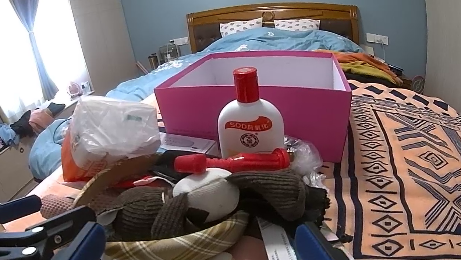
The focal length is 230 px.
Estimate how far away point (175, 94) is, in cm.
33.4
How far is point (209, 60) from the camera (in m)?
0.502
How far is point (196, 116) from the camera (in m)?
0.344
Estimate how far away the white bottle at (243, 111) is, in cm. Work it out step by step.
Actual span ≈ 5.7 cm
Endpoints: (219, 114), (276, 107)
Span in pixels = √((276 - 219)² + (114 - 107)²) = 57 px
Depth = focal length · actual span / span in pixels = 230 · 5.7 / 57 = 23.0 cm
